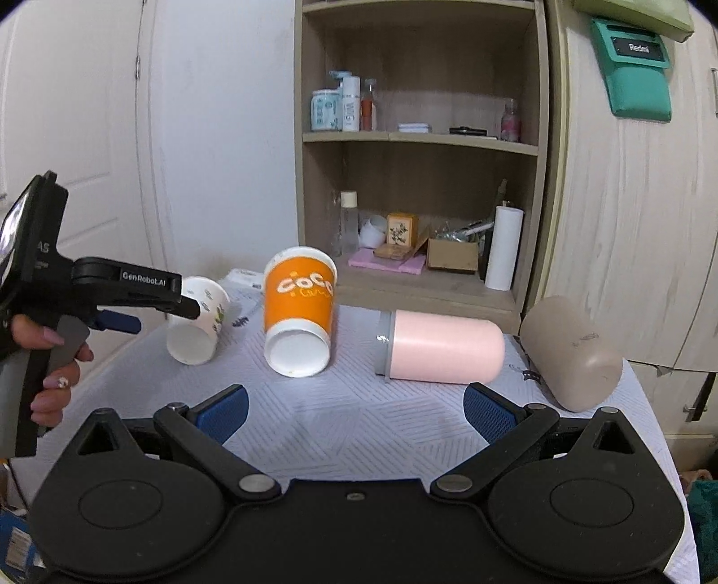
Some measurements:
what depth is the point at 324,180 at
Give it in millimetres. The point at 324,180 sits about 755 millimetres away.
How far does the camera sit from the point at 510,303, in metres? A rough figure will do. Approximately 0.64 metres.
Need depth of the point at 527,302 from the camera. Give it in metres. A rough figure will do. Maybe 0.62 metres.
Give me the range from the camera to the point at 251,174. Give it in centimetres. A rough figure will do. It's about 109 centimetres away.
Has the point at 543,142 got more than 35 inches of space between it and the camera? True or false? False
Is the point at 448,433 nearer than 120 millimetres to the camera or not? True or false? False
